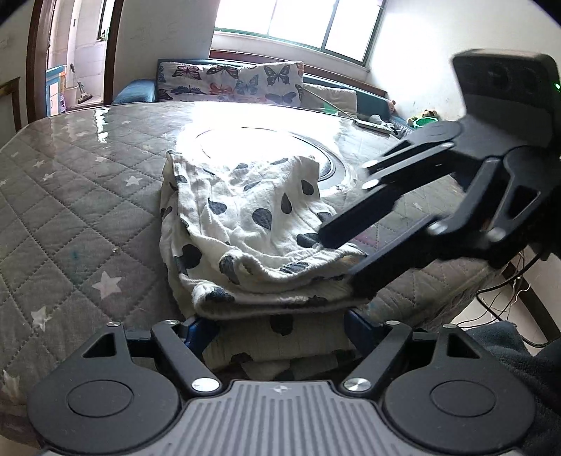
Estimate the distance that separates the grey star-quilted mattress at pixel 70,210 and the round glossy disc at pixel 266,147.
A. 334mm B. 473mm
A.
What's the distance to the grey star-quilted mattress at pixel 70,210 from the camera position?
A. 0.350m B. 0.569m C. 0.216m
C.
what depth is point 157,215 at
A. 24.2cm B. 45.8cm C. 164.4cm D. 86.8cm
A.
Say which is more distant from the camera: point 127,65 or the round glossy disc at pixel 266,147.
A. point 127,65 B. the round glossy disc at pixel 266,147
A.
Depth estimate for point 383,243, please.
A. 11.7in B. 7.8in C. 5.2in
A.
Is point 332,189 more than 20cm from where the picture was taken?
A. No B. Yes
B.
